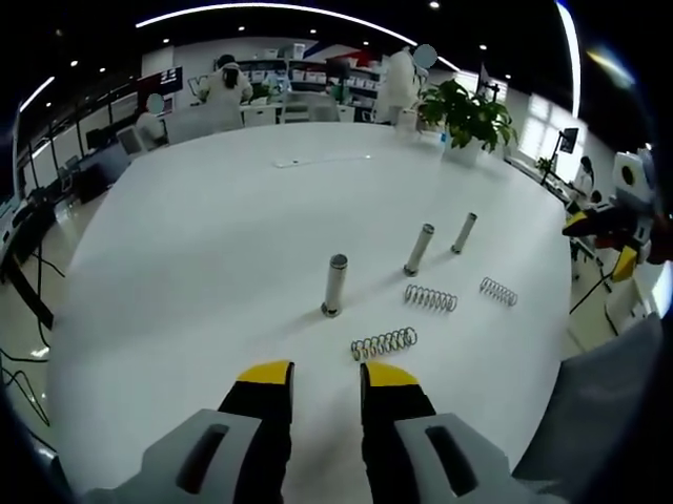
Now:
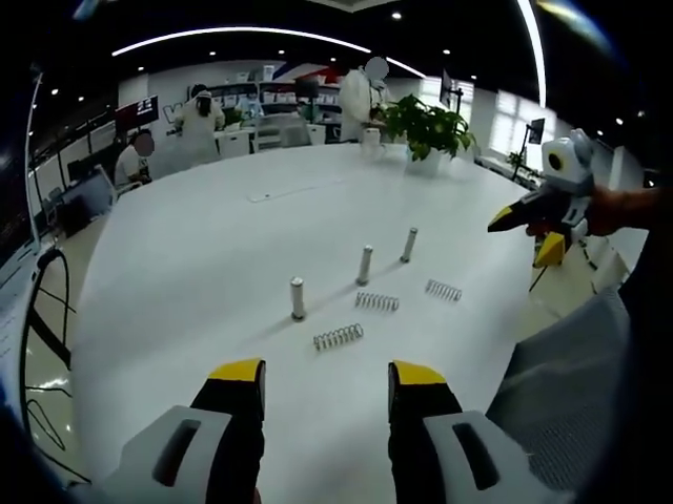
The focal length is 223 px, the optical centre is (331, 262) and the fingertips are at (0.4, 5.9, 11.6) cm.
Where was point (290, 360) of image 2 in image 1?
[322, 363]
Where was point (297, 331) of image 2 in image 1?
[329, 328]
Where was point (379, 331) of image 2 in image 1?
[432, 336]
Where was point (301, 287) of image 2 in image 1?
[343, 269]
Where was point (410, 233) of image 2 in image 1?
[468, 219]
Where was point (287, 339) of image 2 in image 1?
[317, 338]
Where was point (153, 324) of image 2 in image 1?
[150, 302]
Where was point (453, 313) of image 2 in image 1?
[507, 320]
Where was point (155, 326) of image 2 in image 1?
[152, 304]
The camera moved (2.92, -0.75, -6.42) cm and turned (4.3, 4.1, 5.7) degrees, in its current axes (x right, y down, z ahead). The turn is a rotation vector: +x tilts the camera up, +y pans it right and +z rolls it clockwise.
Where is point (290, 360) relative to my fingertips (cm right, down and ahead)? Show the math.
In image 1: (322, 363)
Lens distortion: small
Without the rotation = (322, 363) rotated by (-4.3, -4.1, -5.7) degrees = (317, 386)
Shift in x = 317 - 290 = 27 px
Pixels from centre = 317 - 331 = -14 px
Depth = (focal length * move right - pixels from centre * move ahead) / shift = (223 * 2.92 - (-14) * (-6.42)) / 27 = (651.16 - 89.88) / 27 = 561.28 / 27 = 20.8 cm
Right of the camera ≈ -4.1 cm
Down from the camera ≈ 10.0 cm
Offset = (right, down, depth) - fingertips = (-4.1, 10.0, 20.8) - (0.4, 5.9, 11.6) = (-4.5, 4.1, 9.2) cm
Between the fingers? no
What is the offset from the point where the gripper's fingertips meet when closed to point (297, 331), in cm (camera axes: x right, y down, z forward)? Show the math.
In image 1: (329, 328)
Lens distortion: too large to triangulate
Depth ≈ 23.4 cm
Right of the camera ≈ -3.7 cm
Down from the camera ≈ 7.6 cm
Offset = (right, down, depth) - fingertips = (-3.7, 7.6, 23.4) - (0.4, 5.9, 11.6) = (-4.1, 1.7, 11.8) cm
Between the fingers? no
